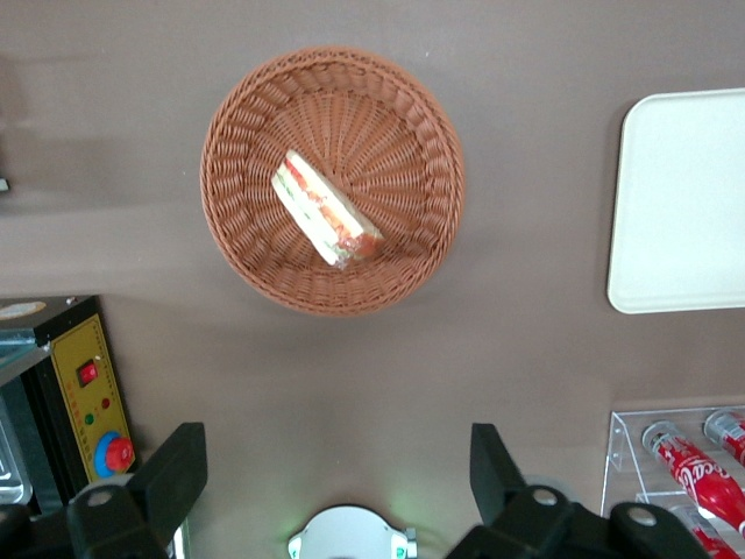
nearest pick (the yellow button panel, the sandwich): The sandwich.
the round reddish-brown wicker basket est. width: 0.289 metres.
